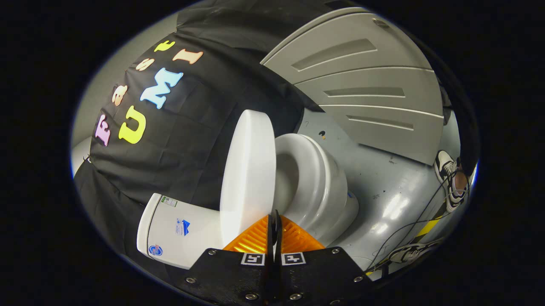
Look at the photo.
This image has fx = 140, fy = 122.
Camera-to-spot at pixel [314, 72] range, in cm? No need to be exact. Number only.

23

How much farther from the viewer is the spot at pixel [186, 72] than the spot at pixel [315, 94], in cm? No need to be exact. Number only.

34

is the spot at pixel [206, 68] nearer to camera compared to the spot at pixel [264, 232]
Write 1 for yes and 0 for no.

0

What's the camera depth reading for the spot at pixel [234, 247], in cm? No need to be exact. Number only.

8

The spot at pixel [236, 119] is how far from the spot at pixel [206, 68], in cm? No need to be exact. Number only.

55

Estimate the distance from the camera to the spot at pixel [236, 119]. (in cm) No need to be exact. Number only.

91

